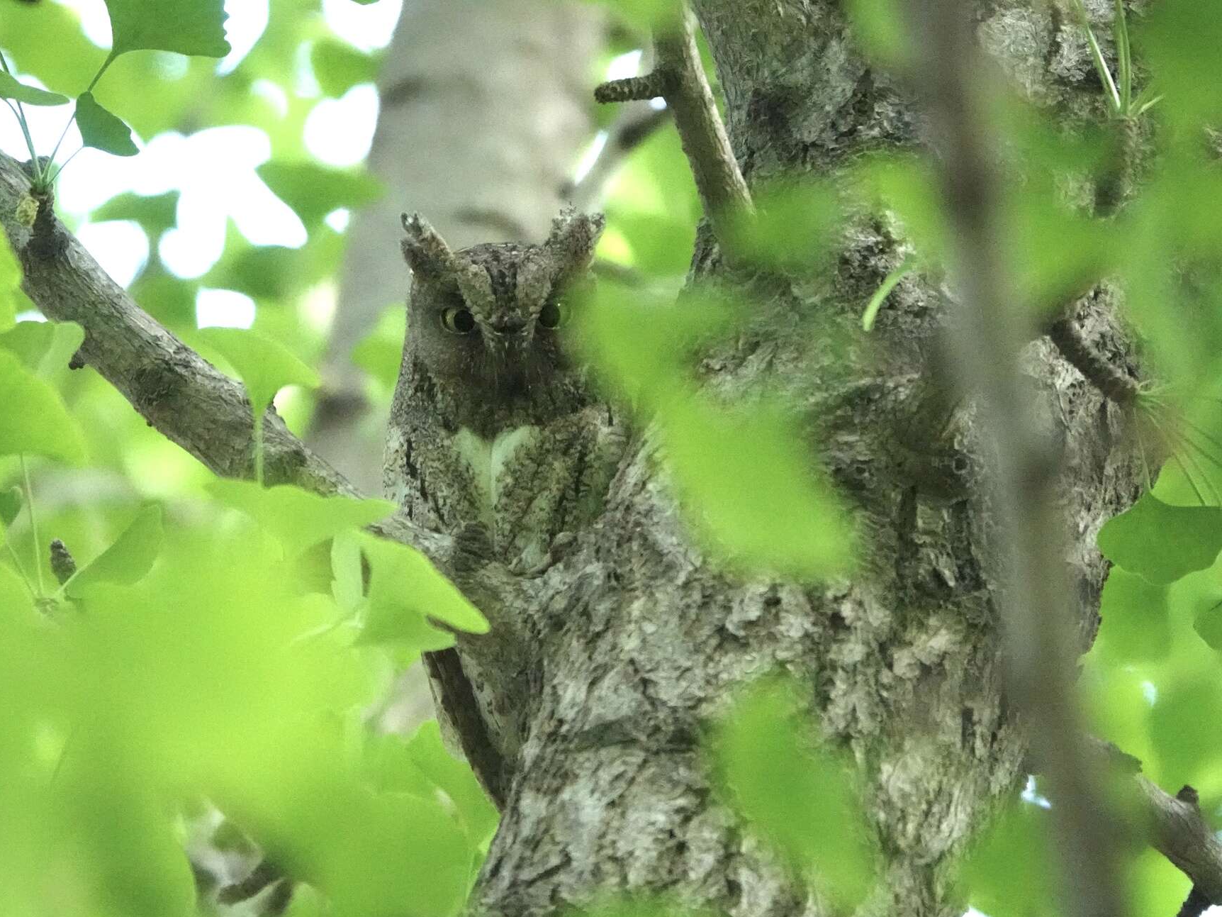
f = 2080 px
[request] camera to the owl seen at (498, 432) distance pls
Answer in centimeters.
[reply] around 82.1 cm
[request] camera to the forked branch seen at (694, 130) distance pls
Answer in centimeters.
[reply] around 58.7 cm
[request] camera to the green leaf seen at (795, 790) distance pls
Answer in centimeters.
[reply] around 40.7 cm
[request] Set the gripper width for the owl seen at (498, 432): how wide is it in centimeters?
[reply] around 9.2 cm
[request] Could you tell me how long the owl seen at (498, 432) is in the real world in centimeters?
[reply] around 21.3 cm
